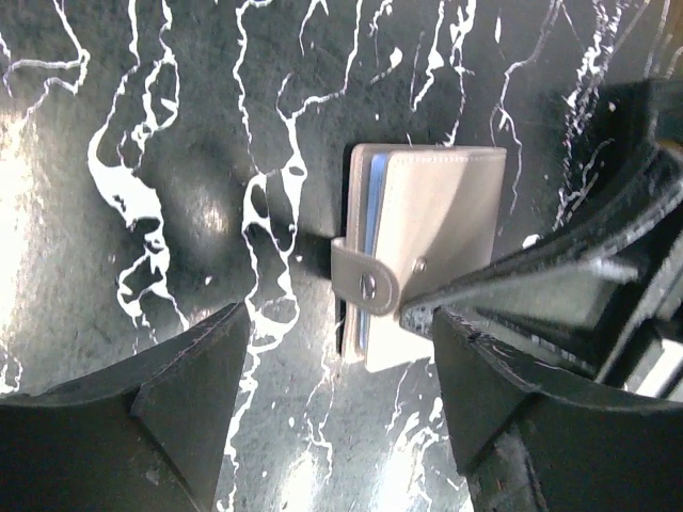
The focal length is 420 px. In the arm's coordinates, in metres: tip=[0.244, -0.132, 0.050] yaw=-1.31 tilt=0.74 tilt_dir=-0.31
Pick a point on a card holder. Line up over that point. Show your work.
Card holder: at (423, 202)
Going straight down, the gripper lands at: (296, 280)
Error right in the picture ≈ 0.048 m
Error up in the picture ≈ 0.037 m
Picture right, in the arm's axes = (cos(yaw), sin(yaw)) = (cos(-1.31), sin(-1.31)) = (0.258, -0.966)
Picture up, in the arm's axes = (-sin(yaw), cos(yaw)) = (0.966, 0.258)
Move = error right · picture right + error up · picture up = 0.048 · (0.258, -0.966) + 0.037 · (0.966, 0.258) = (0.048, -0.037) m
Target = tip + move = (0.244, -0.132) + (0.048, -0.037) = (0.292, -0.169) m
Distance to move = √(0.048² + (-0.037)²) = 0.061 m
Lined up to begin with (within 0.02 m)? 0.061 ≥ 0.02, so no
